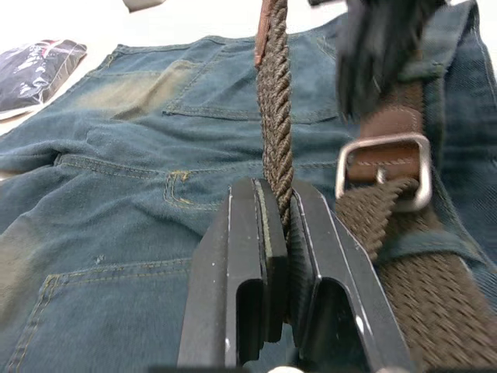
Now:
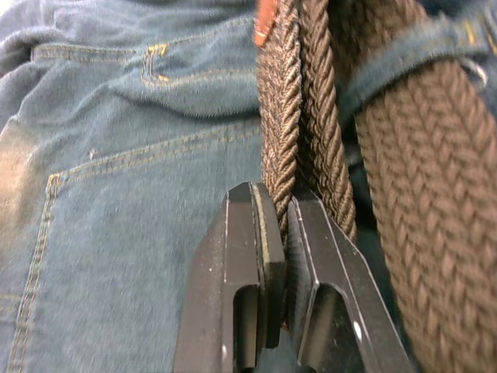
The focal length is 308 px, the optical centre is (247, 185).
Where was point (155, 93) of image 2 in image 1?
[178, 213]
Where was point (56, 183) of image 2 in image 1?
[53, 284]
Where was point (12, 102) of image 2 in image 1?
[24, 199]
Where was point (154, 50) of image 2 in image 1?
[176, 175]
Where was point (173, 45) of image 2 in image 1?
[194, 173]
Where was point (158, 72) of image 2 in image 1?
[180, 195]
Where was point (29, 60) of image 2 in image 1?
[52, 164]
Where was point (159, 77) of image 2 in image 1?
[181, 199]
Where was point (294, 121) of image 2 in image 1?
moved
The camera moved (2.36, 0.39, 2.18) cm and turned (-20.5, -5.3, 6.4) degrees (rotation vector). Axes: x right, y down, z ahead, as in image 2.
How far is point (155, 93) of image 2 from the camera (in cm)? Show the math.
In image 1: (178, 213)
Lens distortion: small
With the camera's turn undone = (178, 213) rotated by (20.5, 5.3, -6.4) degrees = (203, 107)
Parallax in x = 203 - 155 = 48 px
Pixels from centre = 203 - 247 = -44 px
Depth = (focal length × move right - pixels from centre × move ahead) / parallax = (308 × 2.36 - (-44) × 2.18) / 48 = (726.88 - (-95.92)) / 48 = 822.8 / 48 = 17.1 cm
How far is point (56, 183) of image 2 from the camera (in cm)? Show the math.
In image 1: (53, 284)
Lens distortion: small
With the camera's turn undone = (53, 284) rotated by (20.5, 5.3, -6.4) degrees = (105, 186)
Parallax in x = 105 - 56 = 49 px
Pixels from centre = 105 - 247 = -142 px
Depth = (focal length × move right - pixels from centre × move ahead) / parallax = (308 × 2.36 - (-142) × 2.18) / 49 = (726.88 - (-309.56)) / 49 = 1036.44 / 49 = 21.2 cm
